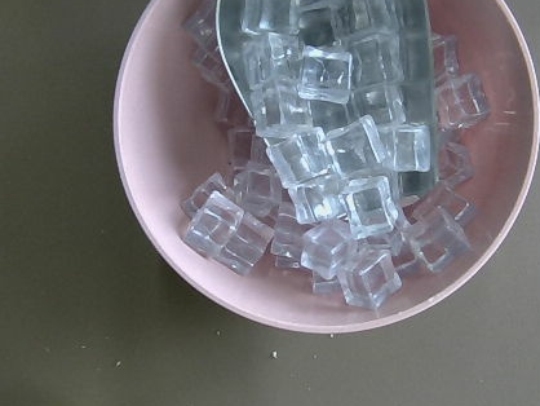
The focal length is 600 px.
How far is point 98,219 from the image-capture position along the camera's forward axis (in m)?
0.388

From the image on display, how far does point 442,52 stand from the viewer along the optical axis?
320 mm

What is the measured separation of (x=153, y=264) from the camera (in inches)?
15.10

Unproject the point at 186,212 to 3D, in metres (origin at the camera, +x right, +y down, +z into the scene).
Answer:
(-0.045, 0.005, 0.326)

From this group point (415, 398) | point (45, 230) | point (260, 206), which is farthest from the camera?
point (45, 230)

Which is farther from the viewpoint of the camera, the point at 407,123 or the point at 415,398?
the point at 415,398

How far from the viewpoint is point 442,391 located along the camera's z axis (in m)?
0.364

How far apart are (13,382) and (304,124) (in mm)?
254

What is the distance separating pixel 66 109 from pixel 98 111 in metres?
0.021

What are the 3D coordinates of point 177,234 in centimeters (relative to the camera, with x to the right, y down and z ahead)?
(-4.7, 1.6, 30.8)

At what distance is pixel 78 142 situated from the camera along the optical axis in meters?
0.391

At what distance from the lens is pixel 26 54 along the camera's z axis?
396 millimetres

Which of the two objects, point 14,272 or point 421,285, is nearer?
point 421,285

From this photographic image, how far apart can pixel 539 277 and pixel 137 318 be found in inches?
9.97

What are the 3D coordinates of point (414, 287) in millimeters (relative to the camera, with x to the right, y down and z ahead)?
(71, 42, 290)

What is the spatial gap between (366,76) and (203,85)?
0.341 ft

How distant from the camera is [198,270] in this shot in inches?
11.56

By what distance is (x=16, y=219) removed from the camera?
393 mm

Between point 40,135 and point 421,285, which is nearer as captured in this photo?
point 421,285

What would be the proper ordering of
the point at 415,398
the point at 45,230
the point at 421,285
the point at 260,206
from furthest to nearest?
the point at 45,230 → the point at 415,398 → the point at 260,206 → the point at 421,285

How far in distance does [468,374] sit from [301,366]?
4.09 inches

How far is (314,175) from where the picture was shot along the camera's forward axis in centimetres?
29.1

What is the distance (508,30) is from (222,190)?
16.6 cm
